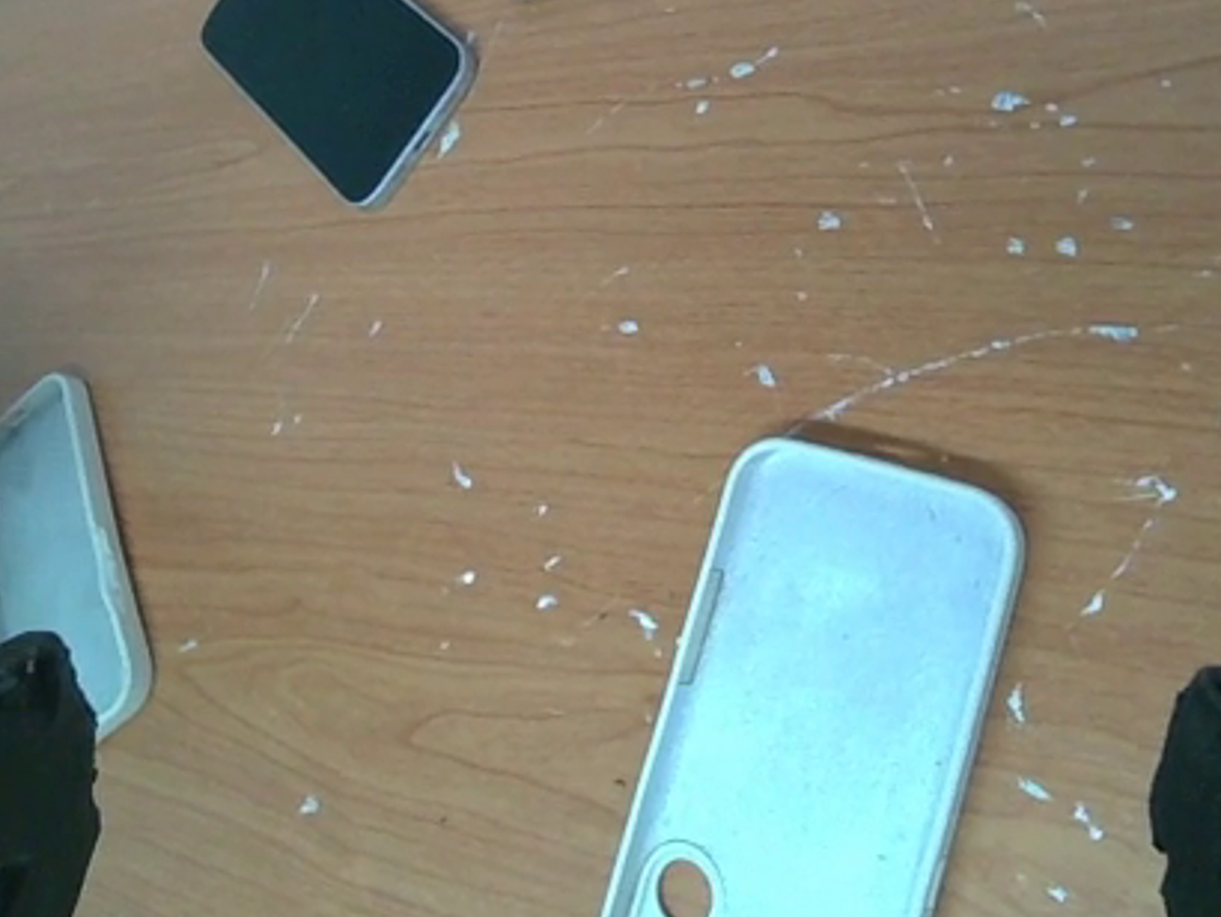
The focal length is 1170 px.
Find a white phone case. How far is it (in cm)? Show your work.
Pixel: (829, 695)
Endpoints: (660, 716), (960, 796)
Size in the image = sqrt((960 - 660)^2 + (796 - 716)^2) = 310 px
True size: about 7.8 cm
Depth = focal length * true size / size in the image = 1170 * 7.8 / 310 = 29.4 cm
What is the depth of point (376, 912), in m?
0.341
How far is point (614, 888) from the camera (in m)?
0.297
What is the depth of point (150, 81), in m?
0.523
